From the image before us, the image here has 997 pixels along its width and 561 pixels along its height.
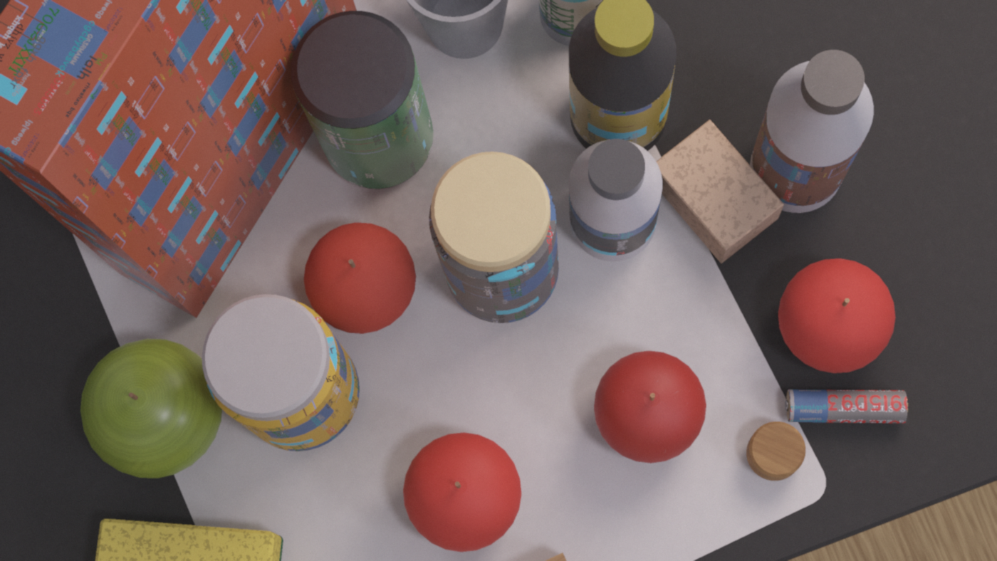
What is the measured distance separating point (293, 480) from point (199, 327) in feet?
0.348

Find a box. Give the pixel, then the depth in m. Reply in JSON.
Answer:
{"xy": [717, 191], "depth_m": 0.961}

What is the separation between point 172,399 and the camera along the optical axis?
0.913 m

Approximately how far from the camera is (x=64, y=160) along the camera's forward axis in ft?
2.365

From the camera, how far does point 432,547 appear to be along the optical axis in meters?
0.955

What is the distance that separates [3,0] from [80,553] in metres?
0.344

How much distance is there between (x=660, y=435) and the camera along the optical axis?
0.912m

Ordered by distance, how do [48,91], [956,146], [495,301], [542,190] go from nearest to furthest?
1. [48,91]
2. [542,190]
3. [495,301]
4. [956,146]

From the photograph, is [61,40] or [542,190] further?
[542,190]

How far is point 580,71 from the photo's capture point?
90.0cm

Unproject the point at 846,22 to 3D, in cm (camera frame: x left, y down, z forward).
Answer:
(-20.8, -15.4, 101.5)

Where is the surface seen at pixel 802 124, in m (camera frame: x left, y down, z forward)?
(-0.156, -0.080, 0.872)

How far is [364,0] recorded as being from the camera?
40.66 inches

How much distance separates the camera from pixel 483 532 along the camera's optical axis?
0.908 m

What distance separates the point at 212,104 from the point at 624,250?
0.838 feet

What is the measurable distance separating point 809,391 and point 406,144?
10.42 inches

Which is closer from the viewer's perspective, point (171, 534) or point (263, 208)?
point (171, 534)

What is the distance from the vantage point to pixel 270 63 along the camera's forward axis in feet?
2.916
